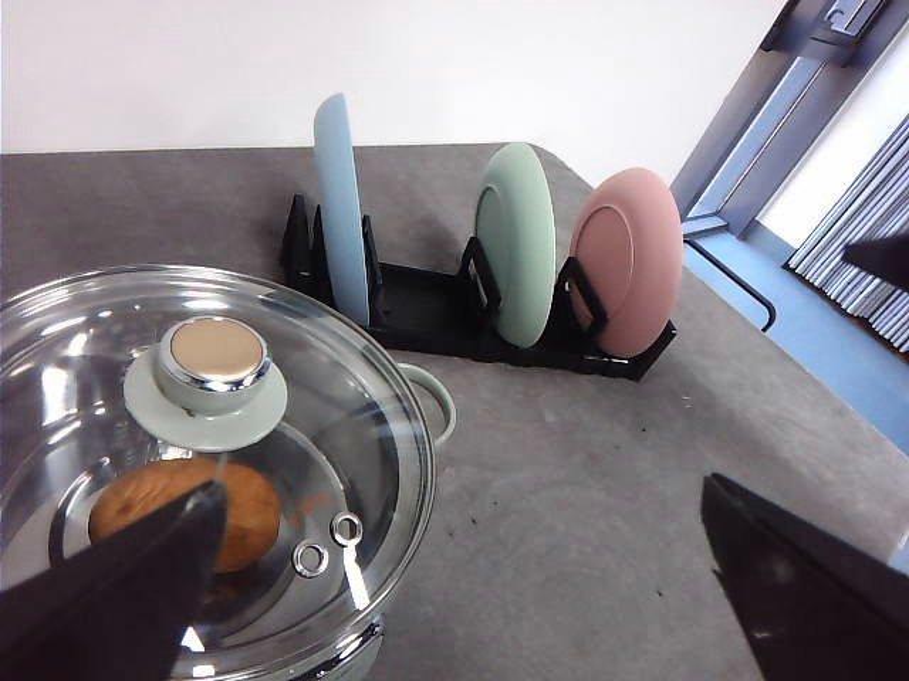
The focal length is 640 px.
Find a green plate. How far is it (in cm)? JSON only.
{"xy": [516, 223], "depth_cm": 56.6}
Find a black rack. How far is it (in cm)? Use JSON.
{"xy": [423, 311], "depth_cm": 67.5}
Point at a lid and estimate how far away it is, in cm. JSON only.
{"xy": [345, 457], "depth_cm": 43.4}
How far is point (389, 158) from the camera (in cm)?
92.1
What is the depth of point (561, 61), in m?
1.050
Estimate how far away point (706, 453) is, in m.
0.692
